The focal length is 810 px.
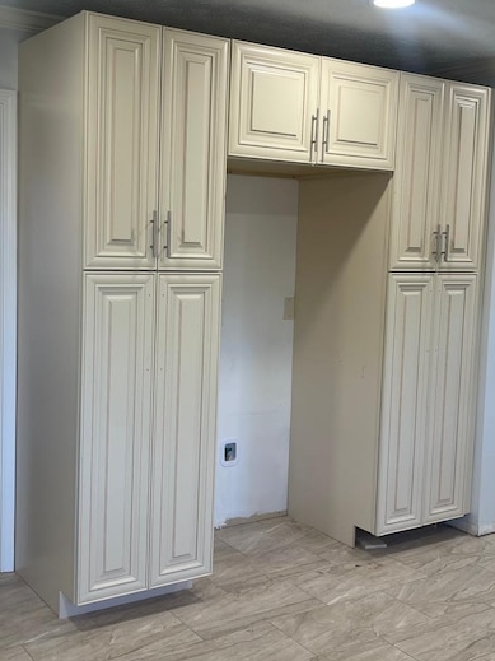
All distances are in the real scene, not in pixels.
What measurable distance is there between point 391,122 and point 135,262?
139 centimetres

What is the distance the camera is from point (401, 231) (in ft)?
12.1

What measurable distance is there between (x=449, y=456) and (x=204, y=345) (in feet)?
5.13

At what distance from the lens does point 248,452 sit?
4.20 m

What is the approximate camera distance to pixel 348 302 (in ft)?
12.9

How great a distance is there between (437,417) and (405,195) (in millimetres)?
1087

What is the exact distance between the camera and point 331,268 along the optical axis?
4015 millimetres

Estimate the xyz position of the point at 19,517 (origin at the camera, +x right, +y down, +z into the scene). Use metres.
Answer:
(-0.97, 0.80, 3.43)

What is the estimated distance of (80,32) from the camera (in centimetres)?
278

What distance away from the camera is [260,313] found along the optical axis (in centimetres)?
415

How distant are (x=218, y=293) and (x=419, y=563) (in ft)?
5.43

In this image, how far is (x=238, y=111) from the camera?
3163mm

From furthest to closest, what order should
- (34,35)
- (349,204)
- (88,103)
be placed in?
(349,204), (34,35), (88,103)

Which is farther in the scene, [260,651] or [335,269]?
[335,269]

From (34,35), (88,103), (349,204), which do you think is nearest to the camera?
(88,103)

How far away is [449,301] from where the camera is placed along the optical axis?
3924mm

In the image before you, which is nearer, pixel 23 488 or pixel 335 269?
pixel 23 488

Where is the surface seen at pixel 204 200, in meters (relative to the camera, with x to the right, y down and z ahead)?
(-0.17, -0.50, 3.09)

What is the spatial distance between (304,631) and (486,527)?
1.49m

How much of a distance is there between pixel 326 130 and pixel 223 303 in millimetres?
1053

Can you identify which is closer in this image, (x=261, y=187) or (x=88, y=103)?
(x=88, y=103)

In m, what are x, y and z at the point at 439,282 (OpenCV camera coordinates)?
(0.91, -0.23, 3.87)

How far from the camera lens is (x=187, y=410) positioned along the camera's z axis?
3158mm
